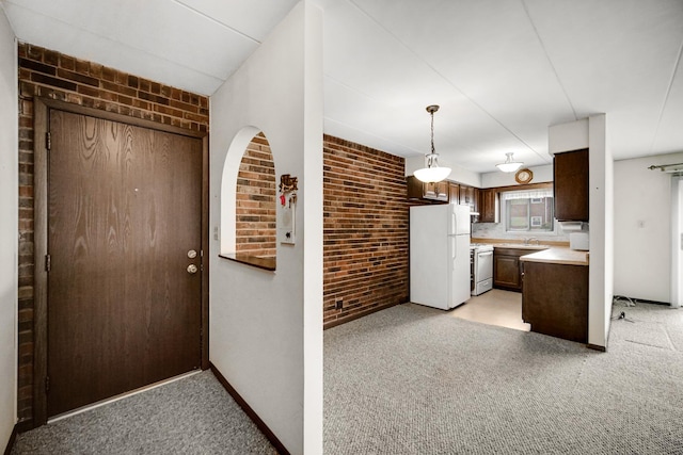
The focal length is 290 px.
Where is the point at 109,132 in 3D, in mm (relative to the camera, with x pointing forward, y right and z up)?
(2082, -1676, 686)

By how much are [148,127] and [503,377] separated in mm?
3532

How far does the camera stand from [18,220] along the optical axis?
5.83 feet

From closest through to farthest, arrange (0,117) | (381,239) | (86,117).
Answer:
(0,117)
(86,117)
(381,239)

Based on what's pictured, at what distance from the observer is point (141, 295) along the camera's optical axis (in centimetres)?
222

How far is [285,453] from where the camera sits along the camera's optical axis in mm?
1584

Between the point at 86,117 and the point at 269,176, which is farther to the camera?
the point at 269,176

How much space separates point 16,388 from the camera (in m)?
1.78

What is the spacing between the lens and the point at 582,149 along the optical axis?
3197mm

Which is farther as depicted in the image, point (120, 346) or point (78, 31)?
point (120, 346)

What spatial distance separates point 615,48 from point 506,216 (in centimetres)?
506

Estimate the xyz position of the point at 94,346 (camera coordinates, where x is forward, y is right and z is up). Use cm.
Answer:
(205, -175, -85)

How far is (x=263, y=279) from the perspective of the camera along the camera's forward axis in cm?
180

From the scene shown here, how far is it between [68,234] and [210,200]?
946mm

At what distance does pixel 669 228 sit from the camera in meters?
4.45

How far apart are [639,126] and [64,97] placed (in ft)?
18.0

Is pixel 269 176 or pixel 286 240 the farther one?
pixel 269 176

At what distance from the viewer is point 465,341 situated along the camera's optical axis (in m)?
3.21

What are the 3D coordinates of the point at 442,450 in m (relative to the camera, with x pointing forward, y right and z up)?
(1.66, 0.58, -1.28)

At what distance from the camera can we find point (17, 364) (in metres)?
1.78

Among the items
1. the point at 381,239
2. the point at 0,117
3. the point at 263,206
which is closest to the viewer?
the point at 0,117

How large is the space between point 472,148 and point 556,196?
52.4 inches

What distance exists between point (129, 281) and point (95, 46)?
160cm
